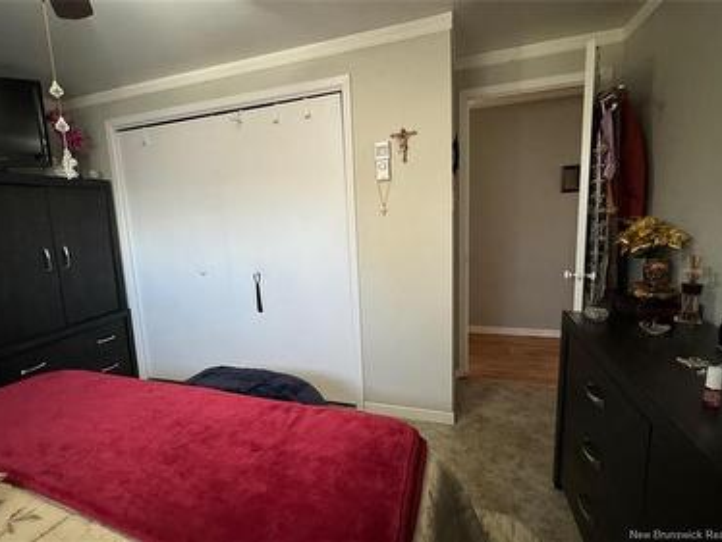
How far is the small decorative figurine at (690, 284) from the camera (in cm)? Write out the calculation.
Endpoints: (695, 253), (688, 323)
True size ≈ 26.3 cm
Size in the image = √((695 - 688)² + (323 - 253)²) = 70 px
Focal length ≈ 400 px
Depth = focal length × true size / size in the image = 400 × 26.3 / 70 = 150.3 cm
